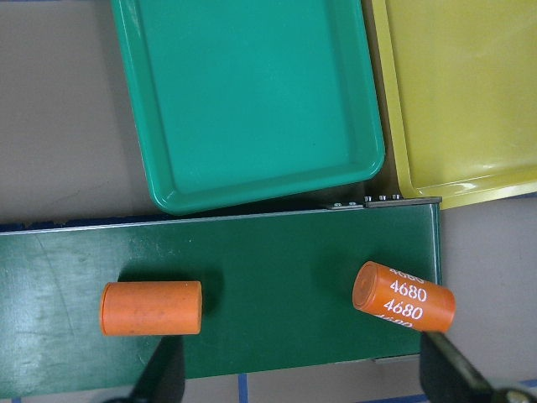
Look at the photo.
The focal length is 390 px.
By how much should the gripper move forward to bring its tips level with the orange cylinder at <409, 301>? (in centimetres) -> approx. 17.7 centimetres
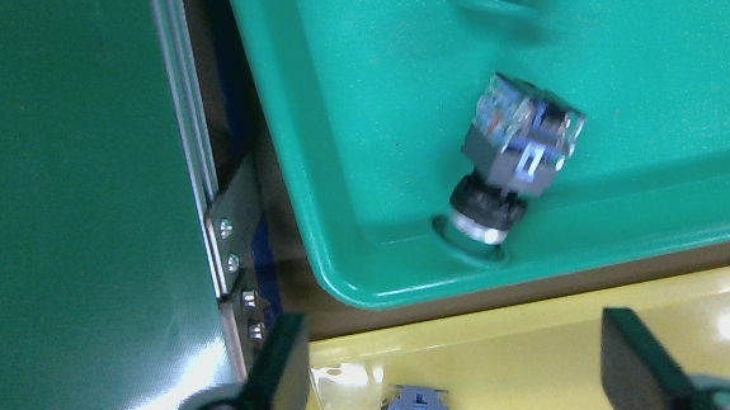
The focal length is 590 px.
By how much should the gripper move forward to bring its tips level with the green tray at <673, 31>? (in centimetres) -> approx. 10.7 centimetres
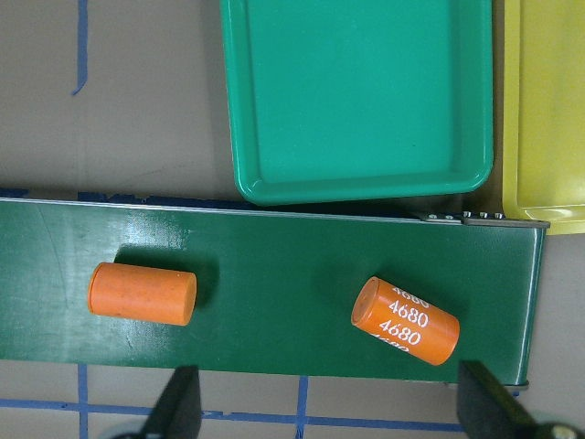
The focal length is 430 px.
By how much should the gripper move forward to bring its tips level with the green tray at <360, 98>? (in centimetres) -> approx. 28.5 centimetres
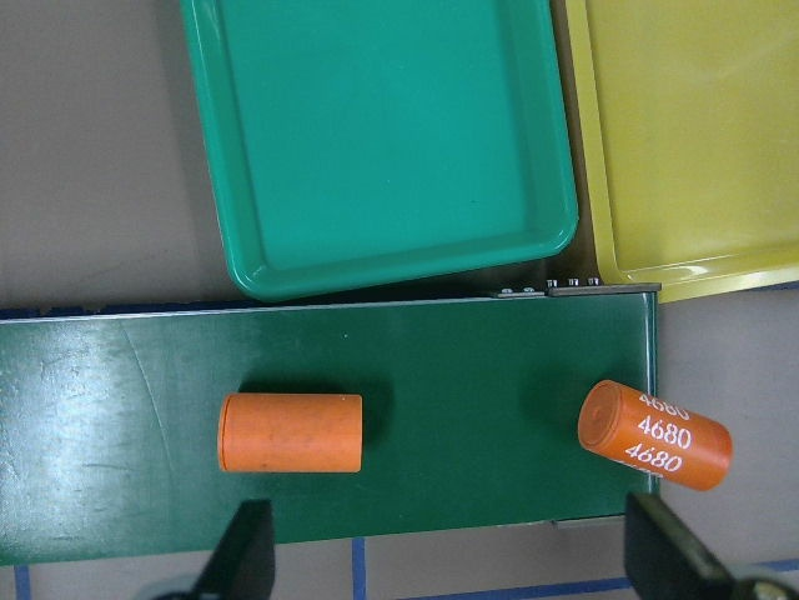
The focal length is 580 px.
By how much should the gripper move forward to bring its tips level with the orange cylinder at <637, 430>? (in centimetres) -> approx. 18.4 centimetres
